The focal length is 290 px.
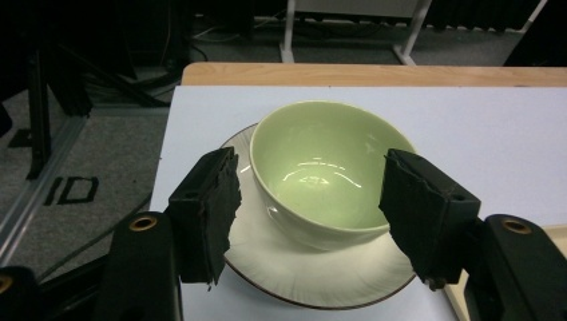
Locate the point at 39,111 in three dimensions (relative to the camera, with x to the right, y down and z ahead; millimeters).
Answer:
(-851, -170, 1006)

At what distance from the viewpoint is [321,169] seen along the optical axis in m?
0.266

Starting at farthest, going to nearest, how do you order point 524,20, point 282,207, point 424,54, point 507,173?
1. point 524,20
2. point 424,54
3. point 507,173
4. point 282,207

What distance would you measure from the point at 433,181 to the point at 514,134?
364 millimetres

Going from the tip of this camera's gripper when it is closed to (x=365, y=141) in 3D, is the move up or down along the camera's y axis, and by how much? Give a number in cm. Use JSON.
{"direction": "up", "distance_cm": 2.2}

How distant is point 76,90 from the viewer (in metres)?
1.147

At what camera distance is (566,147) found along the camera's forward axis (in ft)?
1.118

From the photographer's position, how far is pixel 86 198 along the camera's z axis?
937mm

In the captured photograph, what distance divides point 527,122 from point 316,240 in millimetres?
365

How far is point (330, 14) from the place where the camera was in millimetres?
1753

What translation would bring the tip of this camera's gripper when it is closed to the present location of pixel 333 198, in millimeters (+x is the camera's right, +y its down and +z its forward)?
(34, 26, 137)

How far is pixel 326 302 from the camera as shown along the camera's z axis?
17.5 centimetres

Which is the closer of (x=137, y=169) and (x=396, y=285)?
(x=396, y=285)

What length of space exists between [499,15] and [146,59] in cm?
242.2

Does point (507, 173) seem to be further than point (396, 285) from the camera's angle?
Yes

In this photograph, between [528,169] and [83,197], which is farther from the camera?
[83,197]

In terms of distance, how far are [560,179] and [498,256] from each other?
1.143ft

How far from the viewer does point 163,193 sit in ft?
0.818

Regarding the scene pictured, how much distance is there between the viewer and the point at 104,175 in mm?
1006

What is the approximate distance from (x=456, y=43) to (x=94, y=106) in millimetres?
2266

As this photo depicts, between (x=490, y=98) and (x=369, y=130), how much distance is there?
28.1 cm

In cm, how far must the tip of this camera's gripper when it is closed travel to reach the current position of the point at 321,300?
10.5

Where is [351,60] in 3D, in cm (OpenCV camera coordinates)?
(39.9, -57.5, 167.5)

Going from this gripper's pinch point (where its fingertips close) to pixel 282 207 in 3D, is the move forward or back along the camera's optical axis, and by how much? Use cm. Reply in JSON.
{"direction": "forward", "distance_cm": 5.5}

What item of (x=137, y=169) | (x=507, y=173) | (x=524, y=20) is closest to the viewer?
(x=507, y=173)

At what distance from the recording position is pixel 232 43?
1705mm

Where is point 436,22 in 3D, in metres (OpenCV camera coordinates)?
(1.114, -0.996, 2.071)
